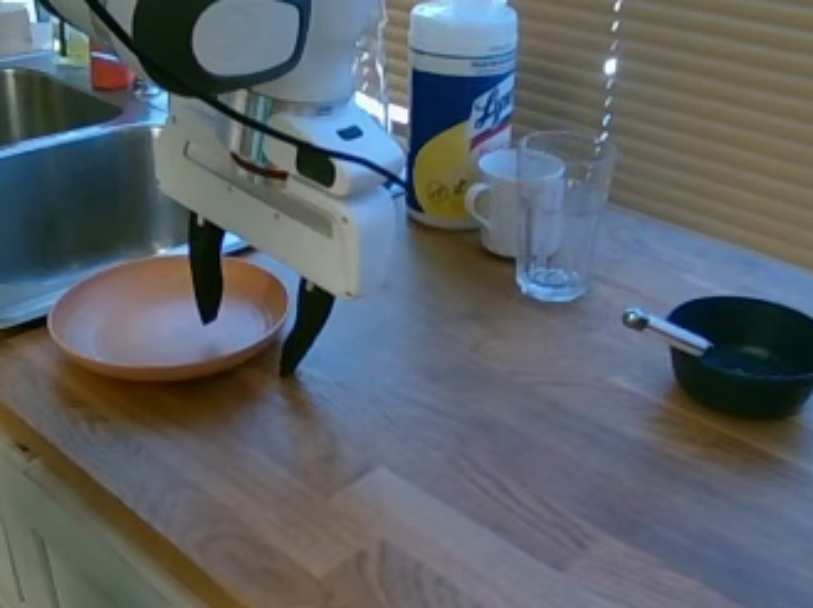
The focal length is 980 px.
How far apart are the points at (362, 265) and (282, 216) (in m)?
0.07
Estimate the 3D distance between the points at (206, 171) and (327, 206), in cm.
11.6
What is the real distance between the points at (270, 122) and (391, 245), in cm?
11.4
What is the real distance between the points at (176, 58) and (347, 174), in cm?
12.9
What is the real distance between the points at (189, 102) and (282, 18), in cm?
17.7
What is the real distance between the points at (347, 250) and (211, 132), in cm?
13.4
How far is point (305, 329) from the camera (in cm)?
70.6
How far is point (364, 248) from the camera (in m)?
0.63
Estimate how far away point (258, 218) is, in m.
0.68
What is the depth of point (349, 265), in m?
0.65
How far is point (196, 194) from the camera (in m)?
0.71
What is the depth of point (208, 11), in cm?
51.1
